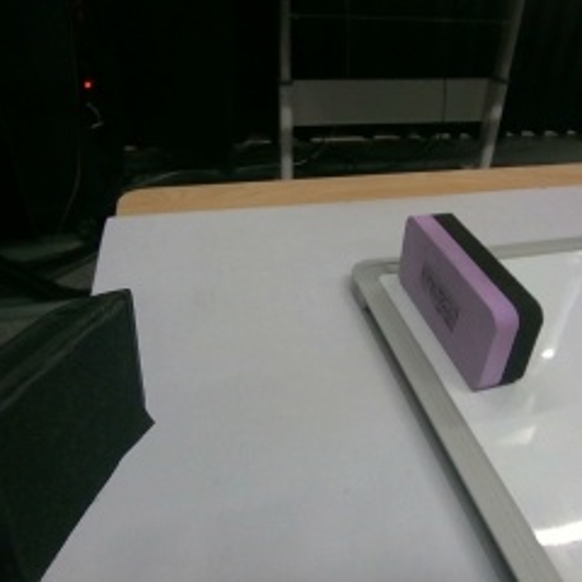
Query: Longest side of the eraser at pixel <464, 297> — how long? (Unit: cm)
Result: around 11.0 cm
